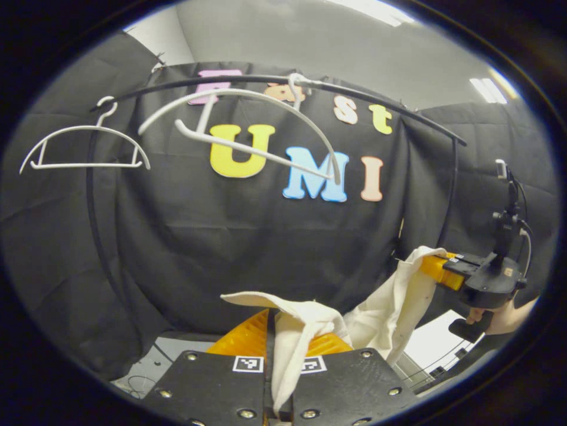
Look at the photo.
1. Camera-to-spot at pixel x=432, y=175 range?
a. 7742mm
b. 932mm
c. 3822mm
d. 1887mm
b
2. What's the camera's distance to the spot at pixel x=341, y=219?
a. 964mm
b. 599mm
a
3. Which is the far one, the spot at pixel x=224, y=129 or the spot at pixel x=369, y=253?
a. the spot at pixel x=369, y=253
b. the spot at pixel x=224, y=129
a
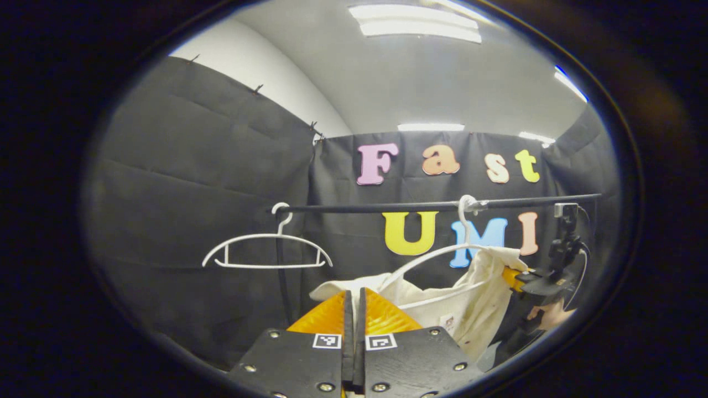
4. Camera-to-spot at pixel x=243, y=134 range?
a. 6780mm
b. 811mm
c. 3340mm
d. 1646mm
b
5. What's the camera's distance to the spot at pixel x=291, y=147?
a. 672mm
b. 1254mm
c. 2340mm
b
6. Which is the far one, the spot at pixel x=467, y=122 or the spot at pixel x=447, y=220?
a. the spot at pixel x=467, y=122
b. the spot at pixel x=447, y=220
a
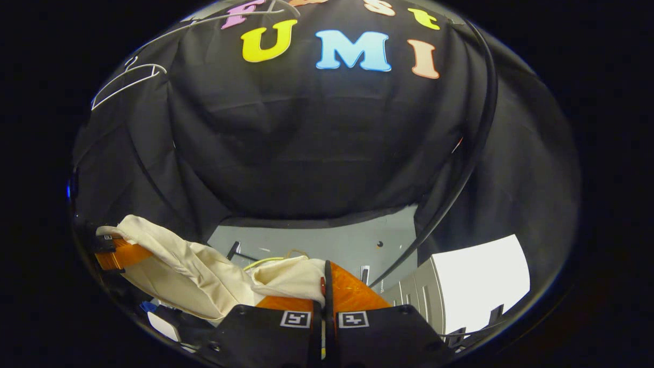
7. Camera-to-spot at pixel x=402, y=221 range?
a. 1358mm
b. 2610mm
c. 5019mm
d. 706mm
a
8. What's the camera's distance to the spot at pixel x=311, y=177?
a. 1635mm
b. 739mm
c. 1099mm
c
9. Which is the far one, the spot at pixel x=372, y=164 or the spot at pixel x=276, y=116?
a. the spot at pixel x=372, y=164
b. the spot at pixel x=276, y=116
a
